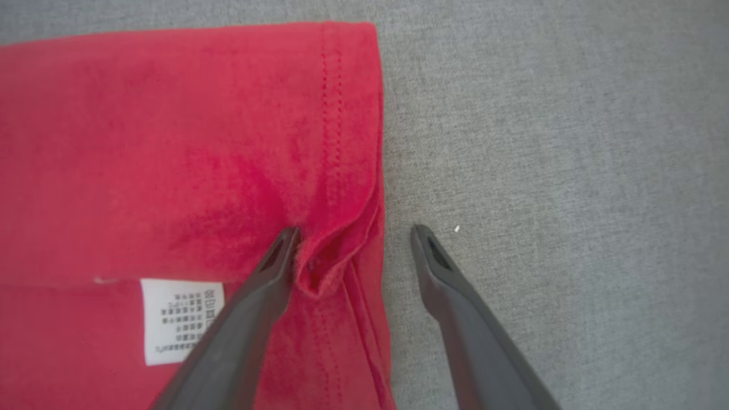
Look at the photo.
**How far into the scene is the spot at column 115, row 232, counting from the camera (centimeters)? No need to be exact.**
approximately 10 centimeters

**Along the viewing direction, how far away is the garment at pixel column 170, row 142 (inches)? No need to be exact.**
approximately 4 inches

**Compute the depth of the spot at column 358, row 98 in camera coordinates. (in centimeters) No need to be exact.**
approximately 10 centimeters

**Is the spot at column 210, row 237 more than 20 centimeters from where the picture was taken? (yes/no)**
no

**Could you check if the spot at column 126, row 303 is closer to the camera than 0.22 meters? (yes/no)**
yes

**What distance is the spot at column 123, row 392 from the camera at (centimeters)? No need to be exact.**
approximately 10 centimeters

